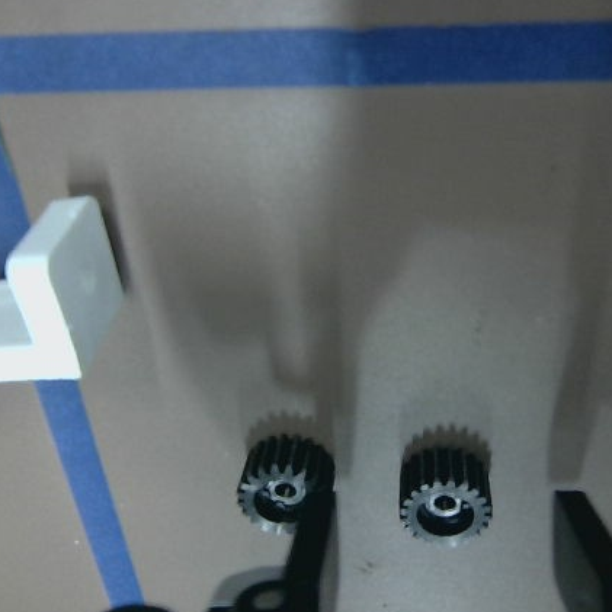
To be in line with the bearing gear at (x=290, y=467), the fingertips should slide 3.5 cm left.
The gripper, to aim squarely at the bearing gear at (x=290, y=467), must move in the image up.
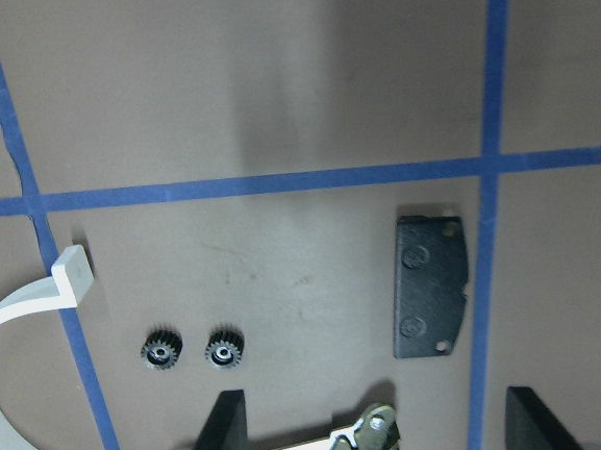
To be in line with the small black bearing gear at (x=160, y=351), the fingertips should slide 11.7 cm left.
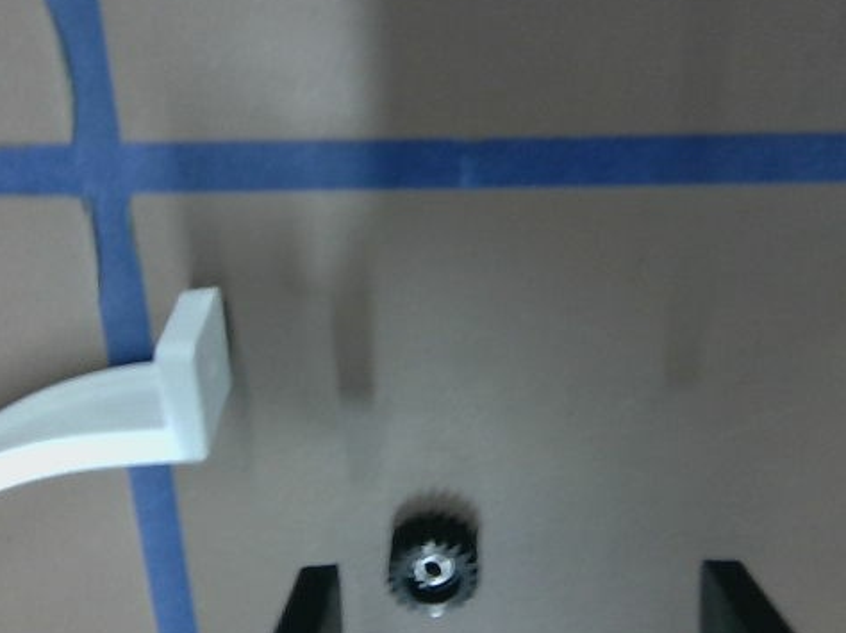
To be in line with the small black bearing gear at (x=432, y=573), the fingertips should slide 1.8 cm left.
